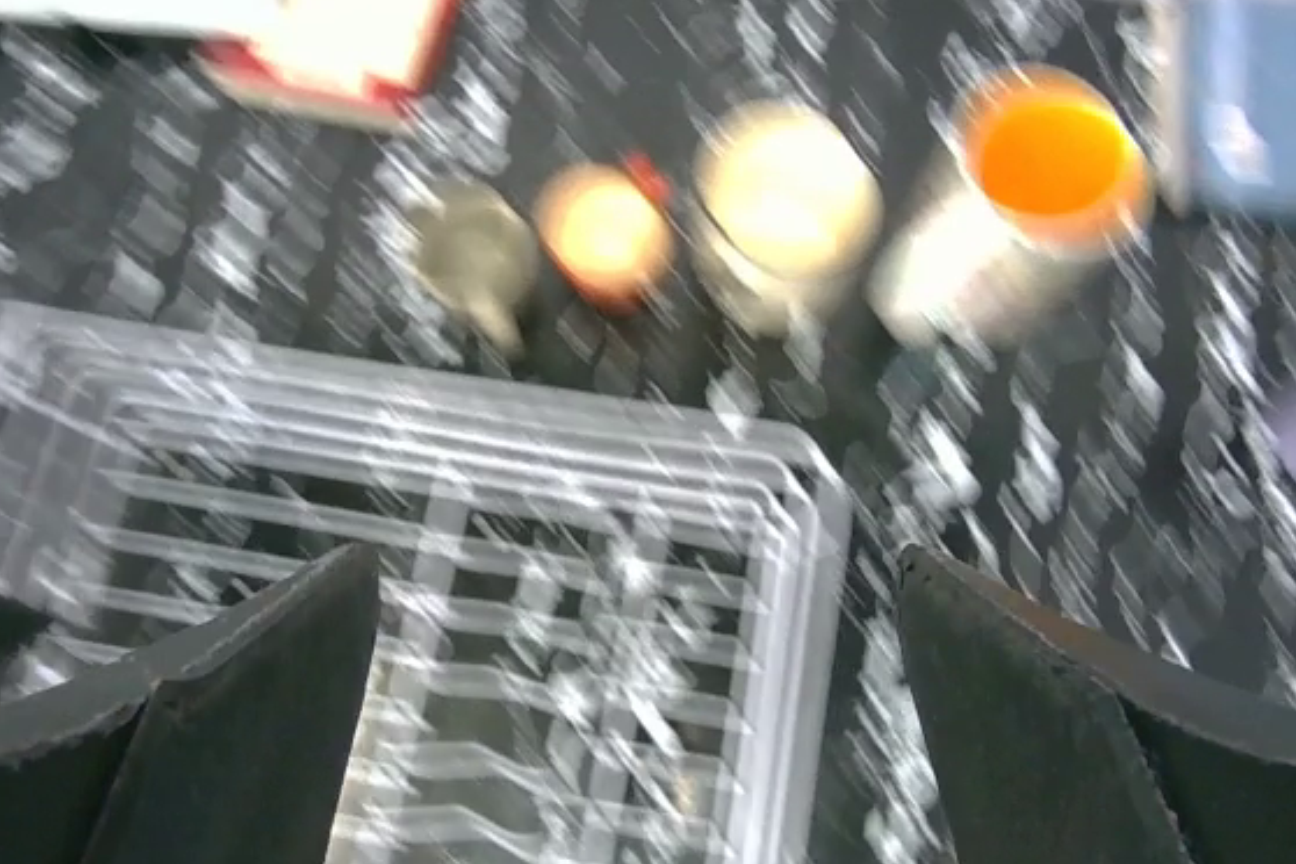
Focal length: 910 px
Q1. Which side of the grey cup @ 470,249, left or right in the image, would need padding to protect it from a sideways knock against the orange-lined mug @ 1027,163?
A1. right

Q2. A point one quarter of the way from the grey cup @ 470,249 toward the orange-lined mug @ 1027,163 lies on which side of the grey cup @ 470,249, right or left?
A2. right

